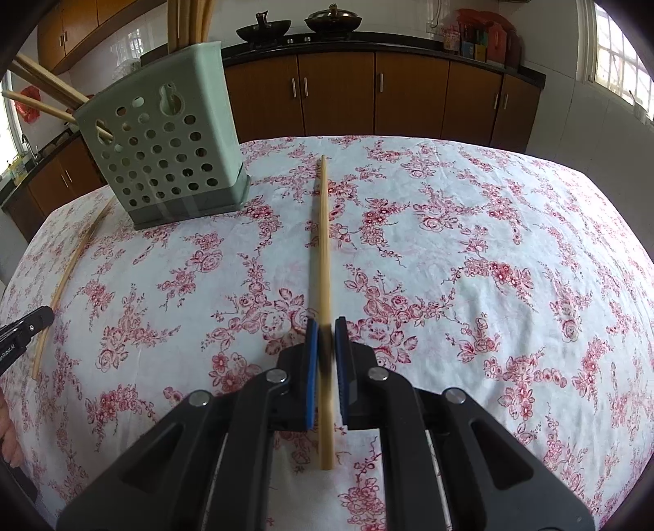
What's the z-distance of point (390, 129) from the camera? Close to 46.5 inches.
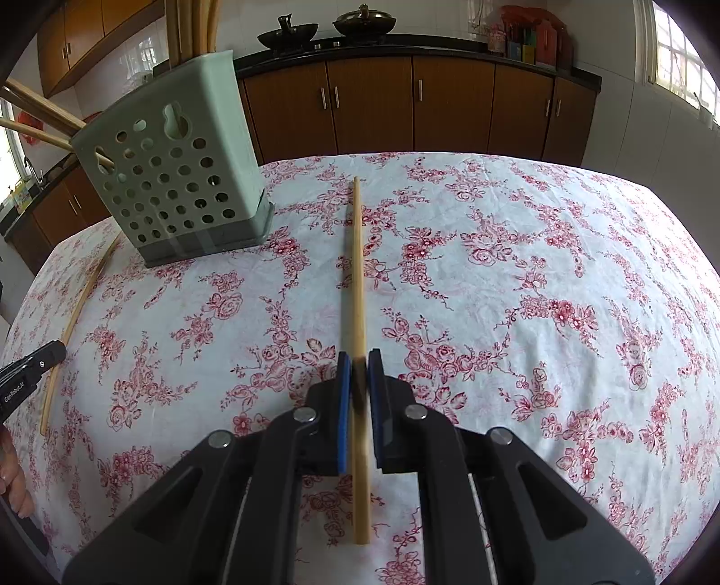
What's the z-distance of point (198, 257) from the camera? Close to 7.6 inches.
